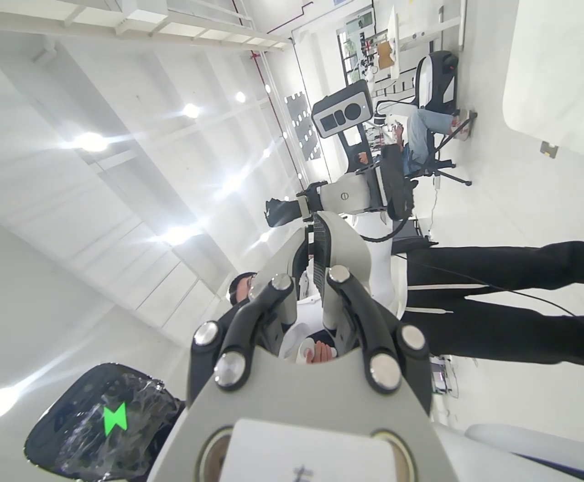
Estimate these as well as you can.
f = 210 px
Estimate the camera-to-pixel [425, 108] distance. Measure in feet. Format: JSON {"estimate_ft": 7.4}
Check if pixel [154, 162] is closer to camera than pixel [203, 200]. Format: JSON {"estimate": true}
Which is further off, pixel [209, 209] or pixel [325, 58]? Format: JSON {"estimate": "pixel [325, 58]"}
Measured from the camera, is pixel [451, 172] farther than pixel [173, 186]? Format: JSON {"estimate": false}
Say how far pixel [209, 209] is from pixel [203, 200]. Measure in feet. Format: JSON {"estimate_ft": 0.8}
